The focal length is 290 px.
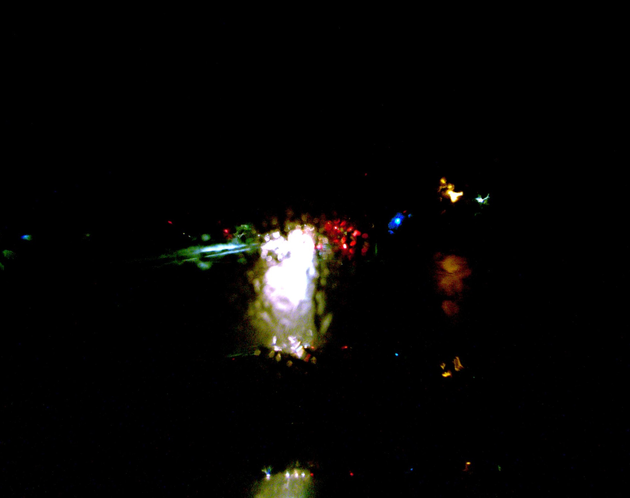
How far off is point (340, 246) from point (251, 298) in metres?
6.16

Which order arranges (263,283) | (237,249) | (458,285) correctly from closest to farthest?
(458,285), (263,283), (237,249)

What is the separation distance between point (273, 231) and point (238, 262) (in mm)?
6179

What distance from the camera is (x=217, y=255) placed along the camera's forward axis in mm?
21504

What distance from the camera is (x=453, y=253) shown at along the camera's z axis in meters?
20.8

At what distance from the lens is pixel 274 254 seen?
2133 cm

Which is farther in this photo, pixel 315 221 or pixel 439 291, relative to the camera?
pixel 315 221

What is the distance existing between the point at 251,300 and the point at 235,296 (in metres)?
0.70

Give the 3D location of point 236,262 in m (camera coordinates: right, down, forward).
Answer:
(-4.38, 0.71, 16.28)

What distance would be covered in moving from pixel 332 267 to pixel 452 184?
13.5 metres

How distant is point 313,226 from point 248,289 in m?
5.12

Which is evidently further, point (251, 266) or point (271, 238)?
point (271, 238)

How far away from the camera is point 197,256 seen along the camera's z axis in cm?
1861

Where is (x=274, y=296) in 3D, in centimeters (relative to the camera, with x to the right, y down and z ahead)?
(-102, 118, 748)

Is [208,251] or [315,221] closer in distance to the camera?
[315,221]

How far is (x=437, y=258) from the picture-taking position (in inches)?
667

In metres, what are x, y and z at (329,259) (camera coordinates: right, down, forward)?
(0.61, 0.46, 12.46)

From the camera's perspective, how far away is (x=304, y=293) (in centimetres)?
748

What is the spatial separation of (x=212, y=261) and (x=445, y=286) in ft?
40.3

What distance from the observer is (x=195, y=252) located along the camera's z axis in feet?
61.5

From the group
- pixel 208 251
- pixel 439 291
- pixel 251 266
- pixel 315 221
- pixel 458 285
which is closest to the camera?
pixel 439 291

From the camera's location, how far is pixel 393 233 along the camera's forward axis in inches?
1857

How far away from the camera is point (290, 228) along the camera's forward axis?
70.3 feet
